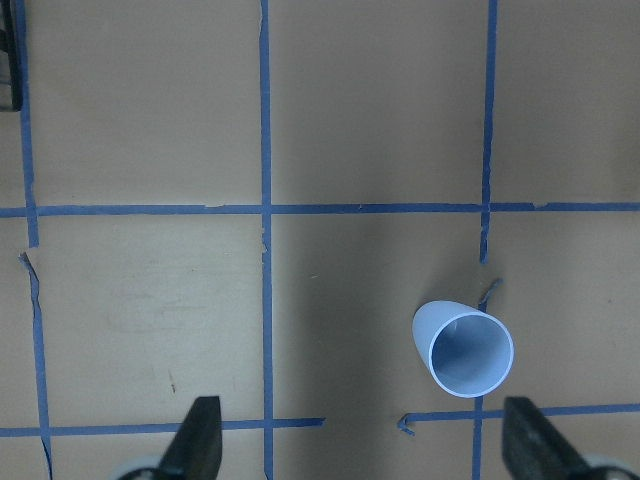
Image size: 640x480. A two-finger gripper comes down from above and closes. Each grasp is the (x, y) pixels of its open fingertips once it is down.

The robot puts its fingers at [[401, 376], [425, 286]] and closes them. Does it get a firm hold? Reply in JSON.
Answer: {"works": false, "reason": "slips"}

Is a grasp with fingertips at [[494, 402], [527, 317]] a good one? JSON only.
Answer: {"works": false, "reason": "slips"}

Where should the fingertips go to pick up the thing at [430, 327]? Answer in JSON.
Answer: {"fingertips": [[430, 380], [492, 310]]}

